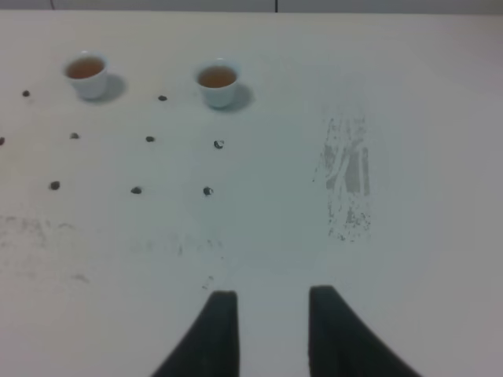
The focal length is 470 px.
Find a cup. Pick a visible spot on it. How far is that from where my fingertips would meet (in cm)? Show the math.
Where the fingertips would meet: at (268, 313), depth ~ 12.0 cm
Cup: at (84, 71), depth ~ 57.4 cm
Forward = object depth - fingertip depth = 57.4 - 12.0 = 45.4 cm
Right of the fingertips ~ -20.4 cm
Down from the fingertips ~ -17.6 cm
Distance = sqrt(forward**2 + right**2 + down**2) = sqrt(45.4**2 + (-20.4)**2 + (-17.6)**2) = 52.8 cm
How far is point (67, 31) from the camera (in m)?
0.700
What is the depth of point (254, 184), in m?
0.486
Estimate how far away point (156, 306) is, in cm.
40.3
